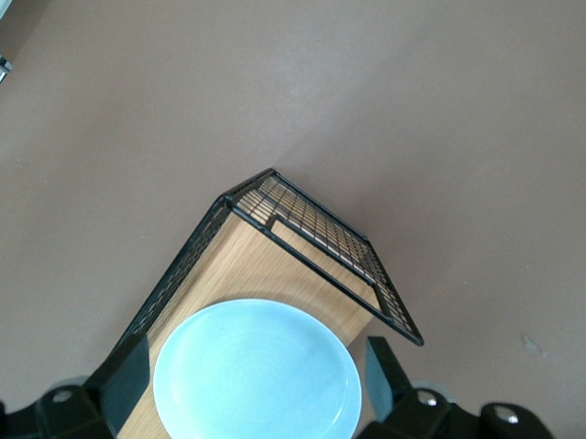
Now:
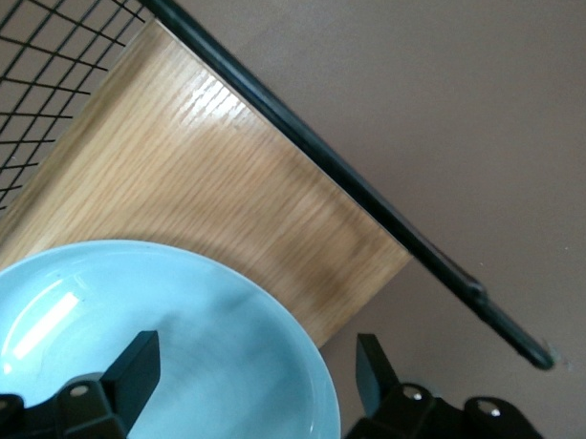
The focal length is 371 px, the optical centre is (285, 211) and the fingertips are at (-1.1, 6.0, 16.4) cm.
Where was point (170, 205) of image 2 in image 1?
[263, 277]
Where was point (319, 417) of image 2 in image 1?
[350, 384]
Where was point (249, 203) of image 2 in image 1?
[302, 274]
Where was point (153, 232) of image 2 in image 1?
[255, 291]
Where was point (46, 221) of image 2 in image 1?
[201, 289]
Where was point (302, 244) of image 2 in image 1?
[332, 292]
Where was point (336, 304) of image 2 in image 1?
[353, 322]
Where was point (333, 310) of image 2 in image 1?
[352, 325]
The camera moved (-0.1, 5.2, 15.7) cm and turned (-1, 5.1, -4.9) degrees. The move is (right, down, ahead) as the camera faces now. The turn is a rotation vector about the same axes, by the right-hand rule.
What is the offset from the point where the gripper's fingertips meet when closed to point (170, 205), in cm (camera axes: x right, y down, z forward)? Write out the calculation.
Same point in image 1: (263, 277)
Lens distortion: small
Without the rotation = (263, 277) rotated by (1, -5.1, 4.9) degrees = (224, 267)
Disparity in y = 267 - 205 = 62 px
Pixels from centre = 267 - 211 = 56 px
Depth = (focal length * move down - pixels from centre * move ahead) / disparity = (371 * 5.2 - 56 * 15.7) / 62 = (1929.2 - 879.2) / 62 = 1050 / 62 = 16.9 cm
Right of the camera = (x - centre x) * depth / focal length = (170 - 285) * 16.9 / 371 = -5.2 cm
Down from the camera = (y - centre y) * depth / focal length = (205 - 211) * 16.9 / 371 = -0.3 cm
From the fingertips = (right, down, depth) - fingertips = (-5.2, -0.3, 16.9) - (-1.1, 6.0, 16.4) = (-4.1, -6.3, 0.5) cm
Between the fingers? no
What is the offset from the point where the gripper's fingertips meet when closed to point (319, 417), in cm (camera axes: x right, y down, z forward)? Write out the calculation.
Same point in image 1: (350, 384)
Lens distortion: small
Without the rotation = (350, 384) rotated by (1, -5.1, 4.9) degrees = (302, 378)
Disparity in y = 378 - 417 = -39 px
Pixels from centre = 378 - 211 = 167 px
Depth = (focal length * move down - pixels from centre * move ahead) / disparity = (371 * 5.2 - 167 * 15.7) / (-39) = (1929.2 - 2621.9) / (-39) = -692.7 / (-39) = 17.8 cm
Right of the camera = (x - centre x) * depth / focal length = (319 - 285) * 17.8 / 371 = 1.6 cm
Down from the camera = (y - centre y) * depth / focal length = (417 - 211) * 17.8 / 371 = 9.9 cm
From the fingertips = (right, down, depth) - fingertips = (1.6, 9.9, 17.8) - (-1.1, 6.0, 16.4) = (2.7, 3.9, 1.4) cm
Between the fingers? no
